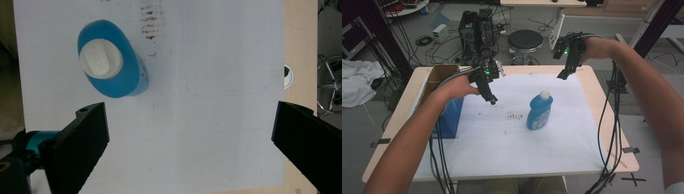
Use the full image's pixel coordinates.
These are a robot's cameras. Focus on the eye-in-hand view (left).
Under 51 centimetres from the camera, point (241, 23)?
Yes
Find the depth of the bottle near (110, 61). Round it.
14 centimetres
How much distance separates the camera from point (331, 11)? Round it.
101 centimetres
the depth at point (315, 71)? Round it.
38 centimetres
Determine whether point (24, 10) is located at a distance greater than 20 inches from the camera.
No
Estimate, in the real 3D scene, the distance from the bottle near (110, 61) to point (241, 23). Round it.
30 centimetres
